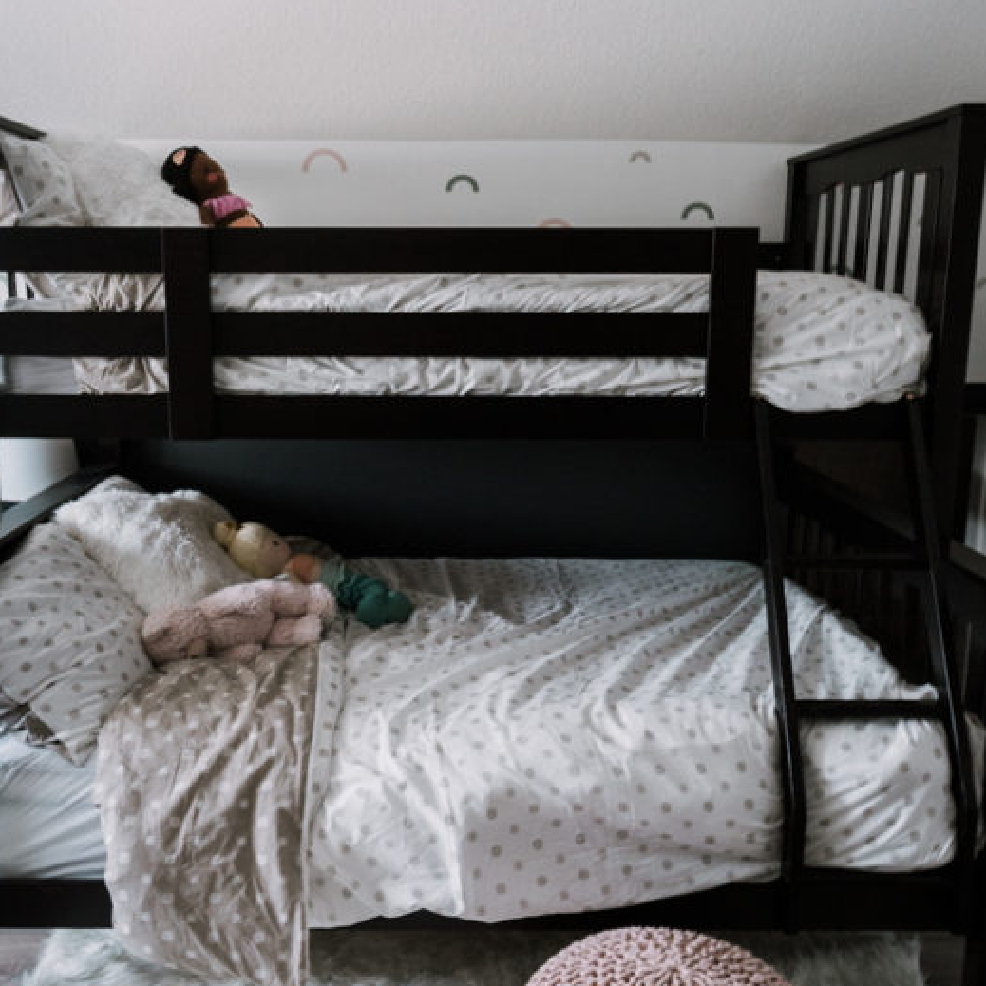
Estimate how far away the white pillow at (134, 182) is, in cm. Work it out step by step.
Edge pixels: (52, 140), (198, 222)
Real size: about 36.3 cm
Size in pixels = sqrt((198 - 52)^2 + (222 - 140)^2) = 167 px
Focal length: about 1140 px
Distance = focal length * real size / size in pixels = 1140 * 36.3 / 167 = 247.8 cm
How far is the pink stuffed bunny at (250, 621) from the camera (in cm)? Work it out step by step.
Edge pixels: (142, 640), (334, 602)
Real size: about 37.8 cm
Size in pixels = sqrt((334 - 142)^2 + (640 - 602)^2) = 196 px
Distance = focal length * real size / size in pixels = 1140 * 37.8 / 196 = 219.9 cm
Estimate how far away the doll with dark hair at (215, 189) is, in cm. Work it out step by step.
Edge pixels: (175, 149), (254, 229)
Real size: about 25.8 cm
Size in pixels = sqrt((254 - 175)^2 + (229 - 149)^2) = 112 px
Distance = focal length * real size / size in pixels = 1140 * 25.8 / 112 = 262.6 cm
